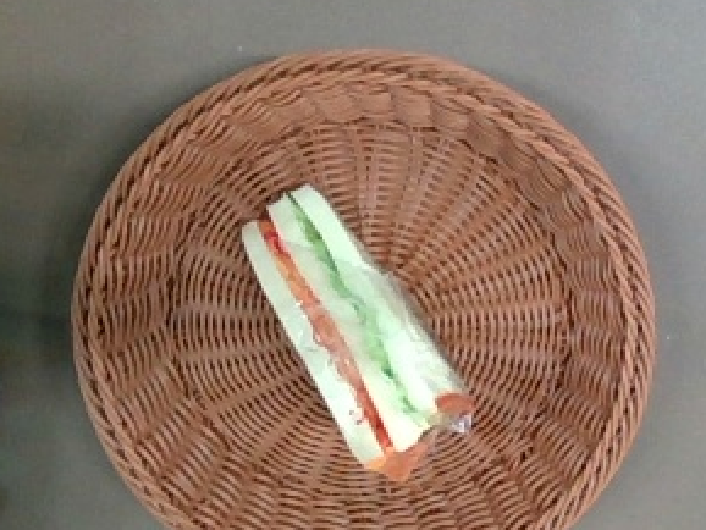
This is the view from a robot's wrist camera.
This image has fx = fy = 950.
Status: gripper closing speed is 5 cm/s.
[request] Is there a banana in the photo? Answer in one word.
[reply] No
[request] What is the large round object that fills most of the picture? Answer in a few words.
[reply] A brown woven basket
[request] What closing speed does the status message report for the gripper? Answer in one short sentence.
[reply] The gripper's closing speed is 5 cm/s.
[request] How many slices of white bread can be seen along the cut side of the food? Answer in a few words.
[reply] Three slices
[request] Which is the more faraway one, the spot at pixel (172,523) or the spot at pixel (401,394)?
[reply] the spot at pixel (172,523)
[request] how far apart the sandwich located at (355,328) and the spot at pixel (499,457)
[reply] 0.142 m
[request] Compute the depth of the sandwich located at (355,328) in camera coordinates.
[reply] 0.450 m
